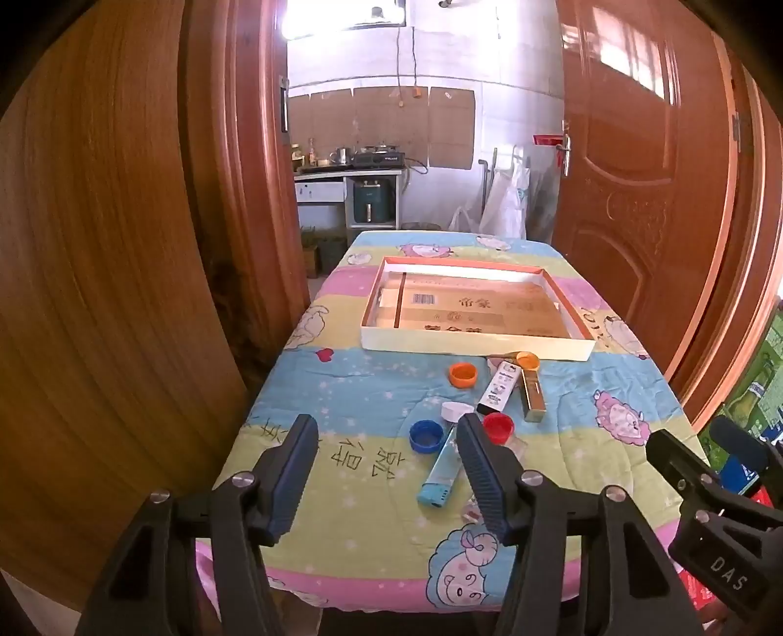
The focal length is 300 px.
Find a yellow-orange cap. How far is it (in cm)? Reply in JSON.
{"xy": [528, 361], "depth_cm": 32.6}
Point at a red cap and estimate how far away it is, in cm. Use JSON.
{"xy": [497, 427], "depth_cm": 25.9}
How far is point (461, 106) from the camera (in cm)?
164.4
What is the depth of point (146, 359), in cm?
16.4
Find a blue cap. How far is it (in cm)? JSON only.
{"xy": [426, 436], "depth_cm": 25.8}
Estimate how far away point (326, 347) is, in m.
0.364
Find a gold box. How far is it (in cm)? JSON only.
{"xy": [531, 397], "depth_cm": 27.3}
